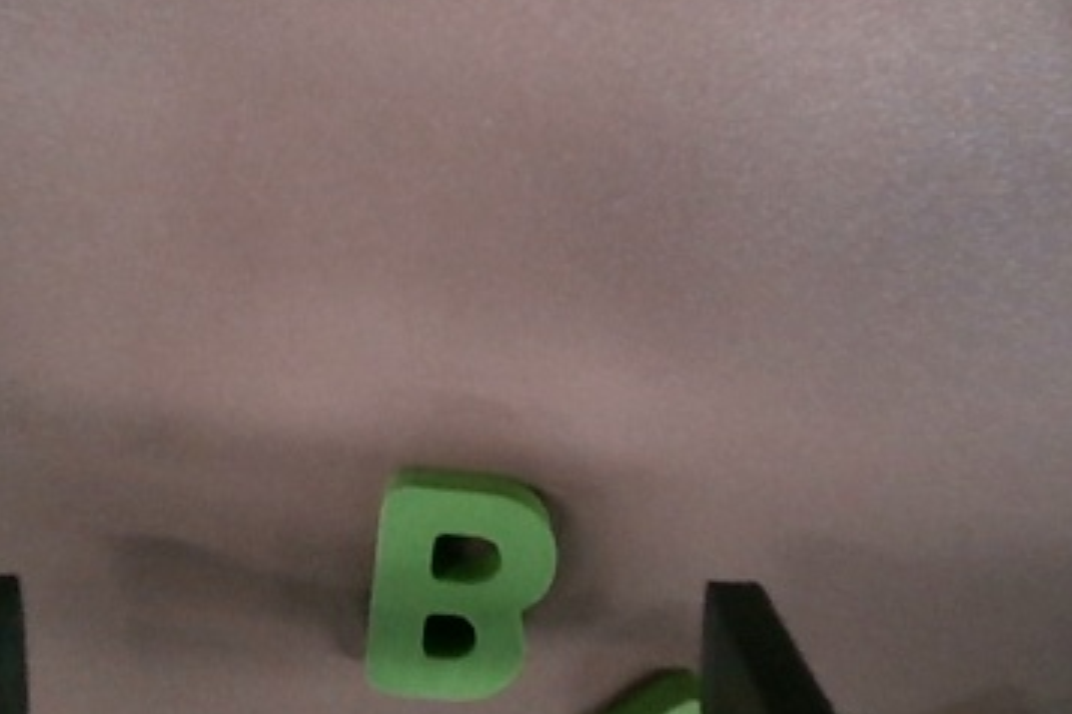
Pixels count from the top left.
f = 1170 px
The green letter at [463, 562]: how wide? Approx. 23 mm.
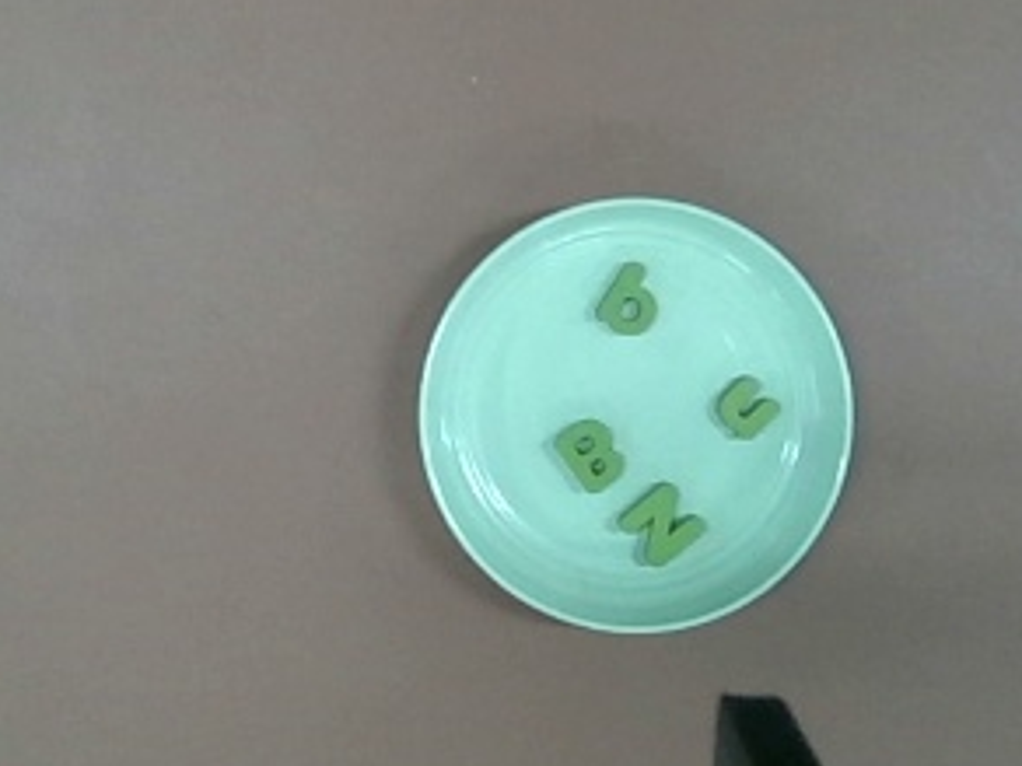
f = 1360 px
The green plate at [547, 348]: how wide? Approx. 199 mm.
